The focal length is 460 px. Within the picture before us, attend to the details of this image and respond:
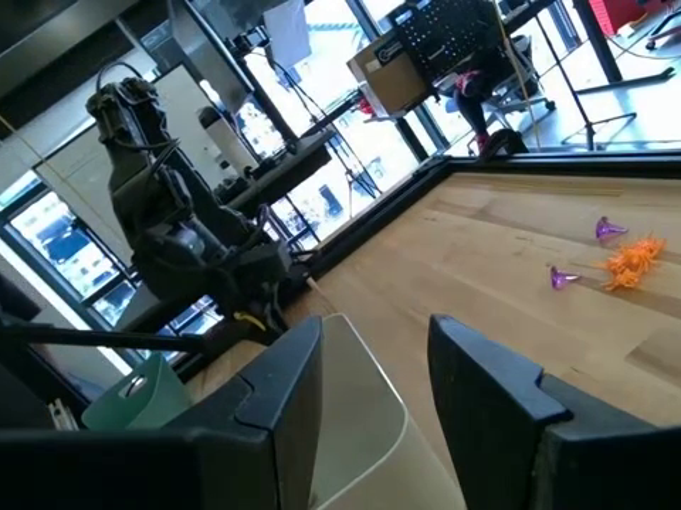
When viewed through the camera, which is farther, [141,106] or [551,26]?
[551,26]

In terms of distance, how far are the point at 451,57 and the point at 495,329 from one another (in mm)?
2237

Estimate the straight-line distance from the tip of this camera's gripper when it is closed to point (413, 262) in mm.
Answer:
492

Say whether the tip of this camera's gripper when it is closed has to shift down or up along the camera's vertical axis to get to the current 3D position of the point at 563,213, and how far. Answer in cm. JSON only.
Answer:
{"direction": "up", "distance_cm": 6.2}

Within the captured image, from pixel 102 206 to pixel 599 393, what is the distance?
12.105 feet

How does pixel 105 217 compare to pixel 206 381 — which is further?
pixel 105 217

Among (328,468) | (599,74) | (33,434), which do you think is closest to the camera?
(33,434)

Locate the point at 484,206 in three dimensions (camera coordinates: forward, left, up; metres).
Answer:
(0.607, -0.189, 0.065)

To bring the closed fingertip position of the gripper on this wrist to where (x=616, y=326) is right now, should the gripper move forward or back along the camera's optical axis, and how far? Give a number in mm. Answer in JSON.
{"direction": "forward", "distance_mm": 205}

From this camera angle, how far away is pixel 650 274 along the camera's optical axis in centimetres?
33.4

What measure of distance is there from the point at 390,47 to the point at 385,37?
0.058 meters

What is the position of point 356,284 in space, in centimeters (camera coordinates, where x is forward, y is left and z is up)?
(65.1, -2.3, -4.1)

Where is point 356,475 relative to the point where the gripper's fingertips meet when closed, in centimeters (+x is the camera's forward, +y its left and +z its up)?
(23.7, -0.2, -14.8)

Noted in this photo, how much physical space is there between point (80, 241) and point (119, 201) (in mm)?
3448

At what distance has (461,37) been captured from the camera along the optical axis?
2302 millimetres

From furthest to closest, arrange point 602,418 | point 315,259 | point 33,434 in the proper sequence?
point 315,259, point 602,418, point 33,434

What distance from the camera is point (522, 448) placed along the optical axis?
0.207 feet

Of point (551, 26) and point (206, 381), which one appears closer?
point (206, 381)

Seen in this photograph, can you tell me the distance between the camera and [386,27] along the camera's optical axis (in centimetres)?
239.9

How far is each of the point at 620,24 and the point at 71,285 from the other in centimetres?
457.8

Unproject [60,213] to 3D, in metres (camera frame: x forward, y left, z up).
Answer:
(3.417, 2.105, 0.315)

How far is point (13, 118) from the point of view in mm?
3371

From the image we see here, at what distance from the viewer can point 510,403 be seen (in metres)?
0.066

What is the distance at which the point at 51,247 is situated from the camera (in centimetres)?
345.2

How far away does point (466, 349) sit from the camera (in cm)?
8.4

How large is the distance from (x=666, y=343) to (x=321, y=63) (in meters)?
3.560

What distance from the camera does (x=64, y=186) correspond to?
3.336m
